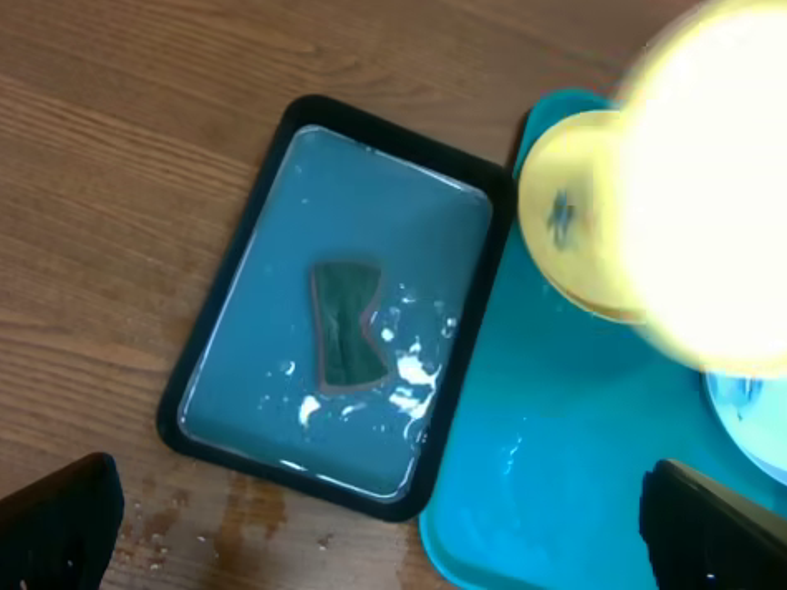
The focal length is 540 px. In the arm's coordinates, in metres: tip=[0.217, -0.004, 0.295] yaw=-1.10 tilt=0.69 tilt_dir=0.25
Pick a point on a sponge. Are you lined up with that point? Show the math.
Sponge: at (343, 327)
Spot straight below the gripper: (302, 429)
Gap right in the picture ≈ 0.027 m
Gap up in the picture ≈ 0.074 m
Picture right, in the arm's axes = (cos(yaw), sin(yaw)) = (cos(-1.10), sin(-1.10)) = (0.454, -0.891)
Picture up, in the arm's axes = (-sin(yaw), cos(yaw)) = (0.891, 0.454)
Move = gap right × picture right + gap up × picture up = 0.027 × (0.454, -0.891) + 0.074 × (0.891, 0.454) = (0.078, 0.010) m
Target = tip + move = (0.217, -0.004) + (0.078, 0.010) = (0.295, 0.006) m
Distance to move = √(0.078² + 0.010²) = 0.079 m
Lined up (within 0.02 m)? 0.079 ≥ 0.02, so no
